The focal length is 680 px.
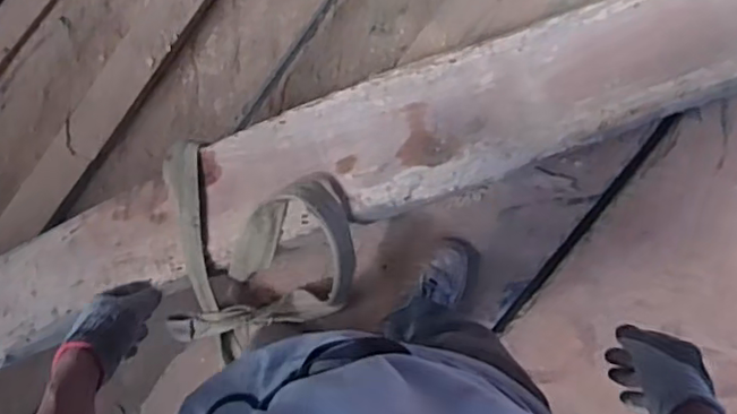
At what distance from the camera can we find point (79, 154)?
1.717 metres

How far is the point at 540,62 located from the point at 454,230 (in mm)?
379

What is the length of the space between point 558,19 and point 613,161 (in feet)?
1.092

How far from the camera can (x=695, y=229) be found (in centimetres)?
143.3

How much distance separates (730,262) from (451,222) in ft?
1.743

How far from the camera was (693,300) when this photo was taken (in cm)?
142.2

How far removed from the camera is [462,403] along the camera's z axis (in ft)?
1.398

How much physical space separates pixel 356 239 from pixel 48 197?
87.2cm

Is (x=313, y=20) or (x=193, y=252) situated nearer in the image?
(x=193, y=252)

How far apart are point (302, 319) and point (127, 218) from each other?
1.395ft

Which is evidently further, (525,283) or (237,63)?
(237,63)

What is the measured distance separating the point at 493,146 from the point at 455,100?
0.361 feet

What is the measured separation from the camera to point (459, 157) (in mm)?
1288

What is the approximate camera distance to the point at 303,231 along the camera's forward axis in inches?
52.89

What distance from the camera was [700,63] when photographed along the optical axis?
4.058 feet

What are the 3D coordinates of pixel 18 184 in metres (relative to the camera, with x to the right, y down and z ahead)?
(-0.957, -0.061, 1.761)

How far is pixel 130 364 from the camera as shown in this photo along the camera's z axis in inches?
73.61

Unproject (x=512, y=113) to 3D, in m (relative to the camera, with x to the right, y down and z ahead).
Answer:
(0.257, -0.170, 1.291)

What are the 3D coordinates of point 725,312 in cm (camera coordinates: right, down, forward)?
(67.8, 20.5, 141.5)

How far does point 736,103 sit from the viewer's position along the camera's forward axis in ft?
4.637

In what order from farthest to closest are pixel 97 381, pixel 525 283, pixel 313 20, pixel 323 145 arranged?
1. pixel 313 20
2. pixel 525 283
3. pixel 323 145
4. pixel 97 381

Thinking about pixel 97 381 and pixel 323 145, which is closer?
pixel 97 381

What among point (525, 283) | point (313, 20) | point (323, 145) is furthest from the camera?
point (313, 20)
